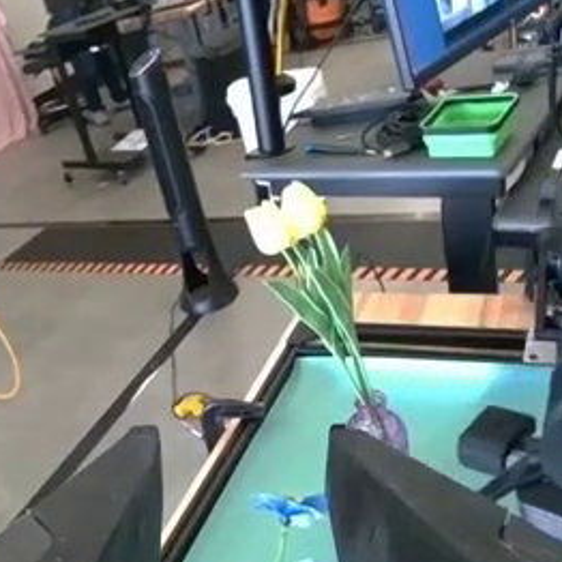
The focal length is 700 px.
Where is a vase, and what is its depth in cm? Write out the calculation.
Pixel: (376, 412)
Opposite edges: (357, 405), (406, 428)
Span in the image = sqrt((406 - 357)^2 + (428 - 405)^2) = 54 px
True span ≈ 5.3 cm
Depth = focal length * true span / span in the image = 700 * 5.3 / 54 = 68.7 cm
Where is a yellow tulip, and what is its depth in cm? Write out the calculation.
Pixel: (267, 224)
Opposite edges: (258, 204), (278, 254)
Span in the image = sqrt((278 - 258)^2 + (254 - 204)^2) = 54 px
True span ≈ 4.6 cm
Depth = focal length * true span / span in the image = 700 * 4.6 / 54 = 59.6 cm
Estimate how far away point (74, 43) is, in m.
4.212
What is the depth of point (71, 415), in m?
2.544
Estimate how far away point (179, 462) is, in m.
2.197
